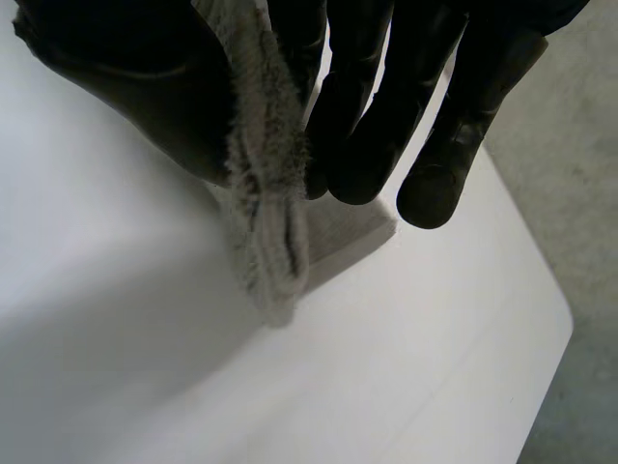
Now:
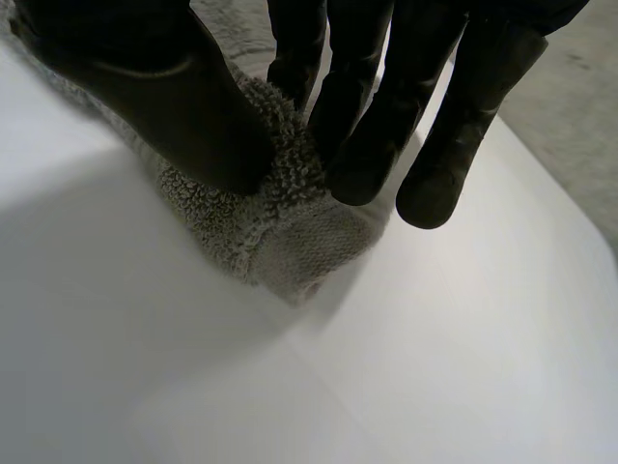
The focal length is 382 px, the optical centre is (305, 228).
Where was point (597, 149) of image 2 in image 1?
[582, 245]
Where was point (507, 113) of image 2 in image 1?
[519, 197]
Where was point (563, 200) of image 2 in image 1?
[542, 278]
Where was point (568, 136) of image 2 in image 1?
[562, 229]
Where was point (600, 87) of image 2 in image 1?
[593, 198]
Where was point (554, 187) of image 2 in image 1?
[540, 265]
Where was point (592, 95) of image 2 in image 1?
[586, 202]
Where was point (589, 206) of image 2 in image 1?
[567, 287]
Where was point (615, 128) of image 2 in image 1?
[598, 233]
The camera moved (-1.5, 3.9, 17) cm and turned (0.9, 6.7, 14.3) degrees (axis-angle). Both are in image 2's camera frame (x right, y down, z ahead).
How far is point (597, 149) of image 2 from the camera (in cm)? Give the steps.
Match in image 1: (582, 245)
Lens distortion: small
Without the rotation = (582, 245) rotated by (-0.9, -6.7, -14.3) degrees = (516, 191)
Parallax in x = 516 - 597 = -81 px
Pixels from centre = 516 - 305 = 211 px
Depth = (focal length · move right - pixels from centre · move ahead) / parallax = (382 · (-1.5) - 211 · 17) / (-81) = (-573 - 3587) / (-81) = -4160 / (-81) = 51.4 cm
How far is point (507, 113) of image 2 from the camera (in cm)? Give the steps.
Match in image 1: (519, 197)
Lens distortion: small
Without the rotation = (519, 197) rotated by (-0.9, -6.7, -14.3) degrees = (451, 161)
Parallax in x = 451 - 507 = -56 px
Pixels from centre = 451 - 305 = 146 px
Depth = (focal length · move right - pixels from centre · move ahead) / parallax = (382 · (-1.5) - 146 · 17) / (-56) = (-573 - 2482) / (-56) = -3055 / (-56) = 54.6 cm
